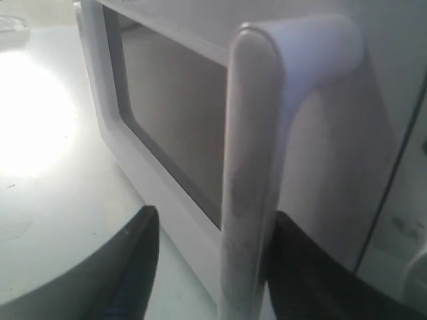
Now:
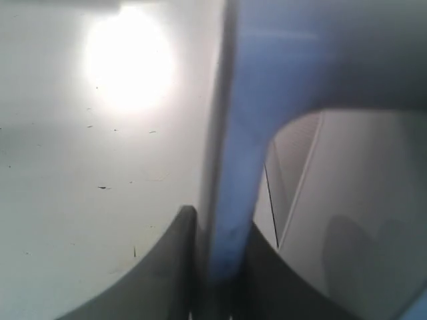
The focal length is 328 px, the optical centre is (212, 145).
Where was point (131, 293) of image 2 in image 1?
on the gripper
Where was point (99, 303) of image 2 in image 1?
on the gripper
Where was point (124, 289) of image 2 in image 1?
on the gripper
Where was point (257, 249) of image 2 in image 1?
on the gripper
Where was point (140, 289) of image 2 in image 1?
on the gripper
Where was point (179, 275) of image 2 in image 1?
on the gripper
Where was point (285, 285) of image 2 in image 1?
on the gripper
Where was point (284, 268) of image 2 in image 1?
on the gripper
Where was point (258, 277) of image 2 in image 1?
on the gripper
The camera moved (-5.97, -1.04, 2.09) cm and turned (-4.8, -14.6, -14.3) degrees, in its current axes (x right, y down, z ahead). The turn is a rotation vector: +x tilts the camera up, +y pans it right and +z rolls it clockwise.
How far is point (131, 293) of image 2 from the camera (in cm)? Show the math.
Match in image 1: it moves with the camera, so can't triangulate
Estimated depth: about 6.6 cm
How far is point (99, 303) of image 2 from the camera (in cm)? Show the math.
Match in image 1: it moves with the camera, so can't triangulate
Estimated depth: about 6.2 cm
